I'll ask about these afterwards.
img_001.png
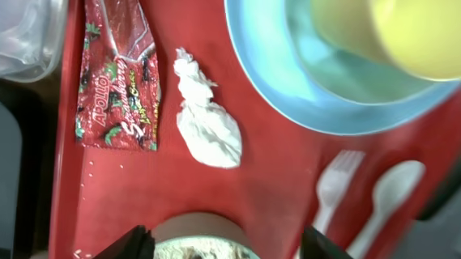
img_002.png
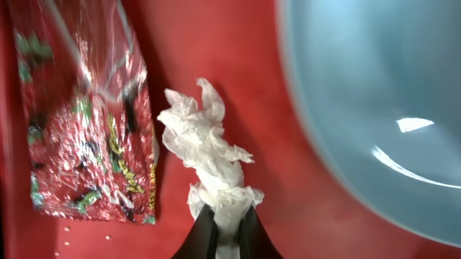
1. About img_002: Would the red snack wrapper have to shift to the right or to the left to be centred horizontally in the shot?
right
